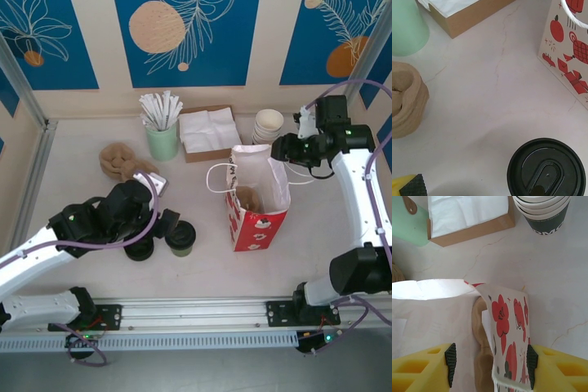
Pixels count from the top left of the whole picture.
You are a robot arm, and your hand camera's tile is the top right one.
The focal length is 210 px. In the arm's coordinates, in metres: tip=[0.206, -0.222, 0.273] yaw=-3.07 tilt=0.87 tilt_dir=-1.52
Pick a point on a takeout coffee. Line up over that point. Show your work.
Takeout coffee: at (546, 177)
Going straight down, the gripper lands at: (509, 194)
Offset right in the image ≈ 0.040 m
Offset up in the image ≈ 0.017 m
Image right, in the arm's axes = (cos(yaw), sin(yaw)) = (cos(-3.07), sin(-3.07)) = (-0.997, -0.072)
Image up, in the arm's axes = (-sin(yaw), cos(yaw)) = (0.072, -0.997)
Move = offset right * image right + offset up * image up = 0.040 * (-0.997, -0.072) + 0.017 * (0.072, -0.997) = (-0.039, -0.020) m
New position = tip + move = (0.206, -0.222) + (-0.039, -0.020) = (0.167, -0.242) m
Length of the move = sqrt((-0.039)^2 + (-0.020)^2) = 0.044 m
Lined up already (within 0.02 m)? 0.044 >= 0.02, so no
